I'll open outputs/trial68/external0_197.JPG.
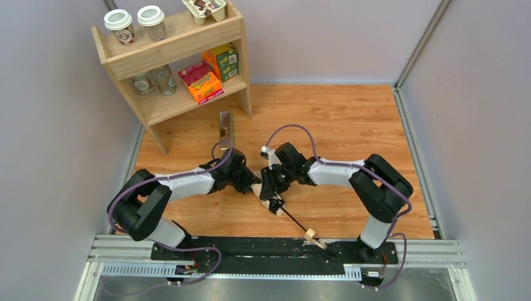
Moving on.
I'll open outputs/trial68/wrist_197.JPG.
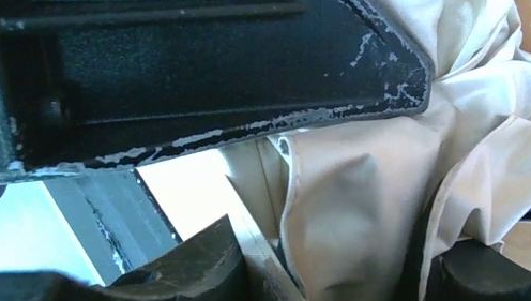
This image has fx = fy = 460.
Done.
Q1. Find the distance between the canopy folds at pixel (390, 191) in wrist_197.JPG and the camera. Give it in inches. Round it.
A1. 4

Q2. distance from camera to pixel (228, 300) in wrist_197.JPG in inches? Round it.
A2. 3

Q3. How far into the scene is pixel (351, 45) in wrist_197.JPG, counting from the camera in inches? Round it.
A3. 4

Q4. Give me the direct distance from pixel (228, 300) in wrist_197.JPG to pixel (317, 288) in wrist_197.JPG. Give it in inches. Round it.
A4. 1

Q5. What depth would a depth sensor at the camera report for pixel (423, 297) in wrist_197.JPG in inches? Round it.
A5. 3

